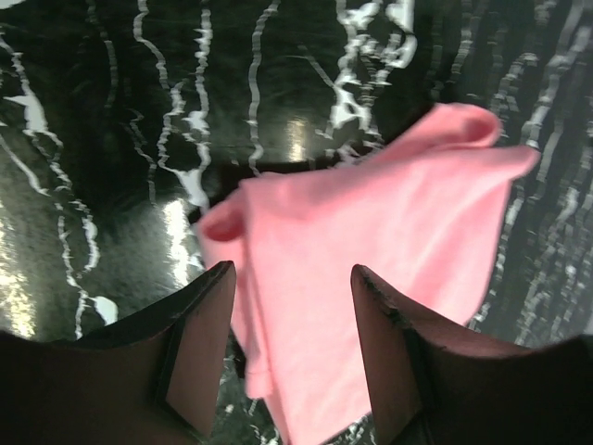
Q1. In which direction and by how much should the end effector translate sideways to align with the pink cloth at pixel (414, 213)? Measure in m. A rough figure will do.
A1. About 0.08 meters right, I think.

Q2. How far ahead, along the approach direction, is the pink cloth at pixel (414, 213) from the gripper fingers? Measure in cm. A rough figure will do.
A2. About 8 centimeters along the axis.

